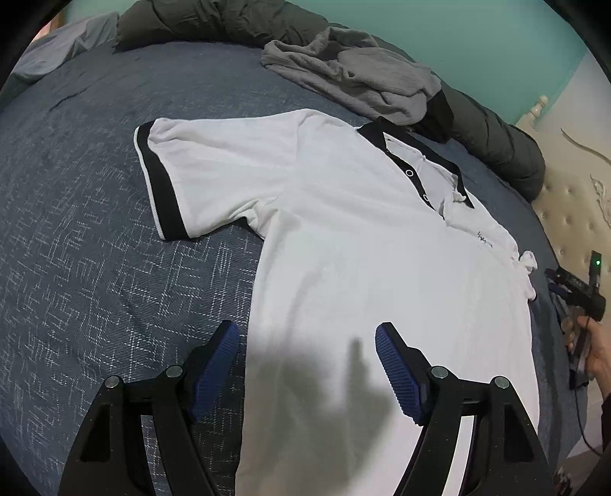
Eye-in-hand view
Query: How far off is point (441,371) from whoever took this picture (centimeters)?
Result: Estimated at 7.3 cm.
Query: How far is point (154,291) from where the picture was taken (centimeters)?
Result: I'd say 12.5 cm.
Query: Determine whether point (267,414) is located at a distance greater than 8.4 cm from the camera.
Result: yes
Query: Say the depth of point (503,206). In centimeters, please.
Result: Somewhere near 50.2 cm.
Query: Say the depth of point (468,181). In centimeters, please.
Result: Depth: 43.6 cm.
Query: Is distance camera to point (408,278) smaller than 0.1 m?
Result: no
